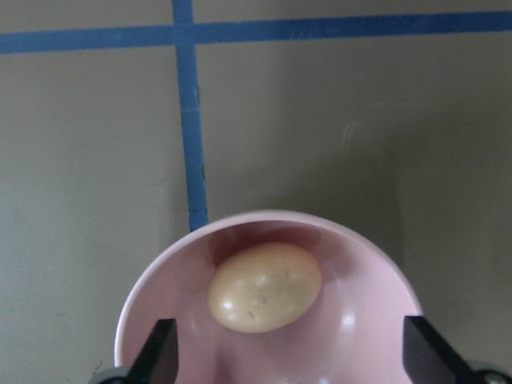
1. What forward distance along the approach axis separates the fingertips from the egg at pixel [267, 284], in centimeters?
Around 2.1 centimeters to go.
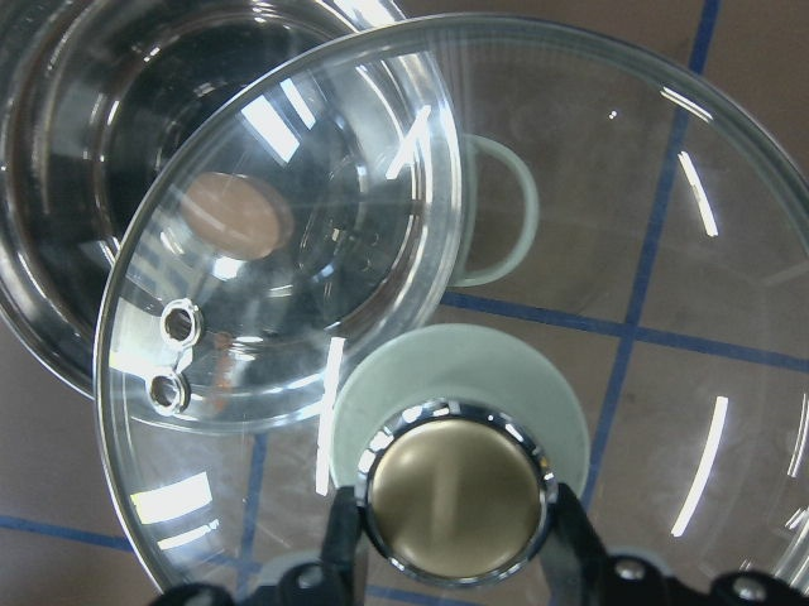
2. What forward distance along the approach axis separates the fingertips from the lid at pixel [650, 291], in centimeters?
Around 24.8 centimeters to go.
